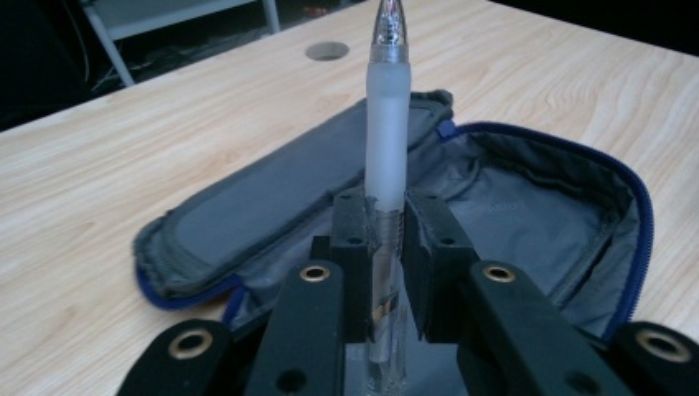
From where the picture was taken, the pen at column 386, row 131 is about 97 millimetres away.
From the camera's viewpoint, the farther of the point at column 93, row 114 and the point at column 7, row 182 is the point at column 93, row 114.
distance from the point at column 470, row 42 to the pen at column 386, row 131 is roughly 371 millimetres
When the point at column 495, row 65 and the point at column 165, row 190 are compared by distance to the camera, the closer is the point at column 165, row 190.
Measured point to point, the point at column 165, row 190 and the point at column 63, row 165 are 103 millimetres apart.
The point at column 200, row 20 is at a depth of 1813 millimetres.
